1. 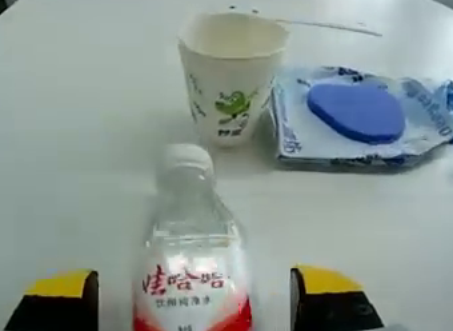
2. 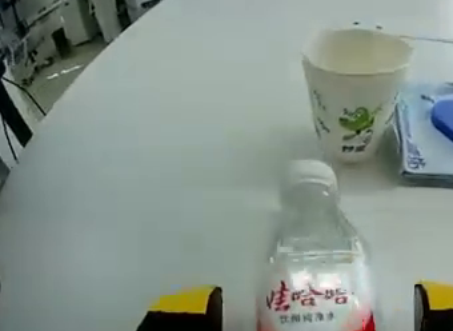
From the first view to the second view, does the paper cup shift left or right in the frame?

right

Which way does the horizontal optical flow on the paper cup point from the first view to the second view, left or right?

right

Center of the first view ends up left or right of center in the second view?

right

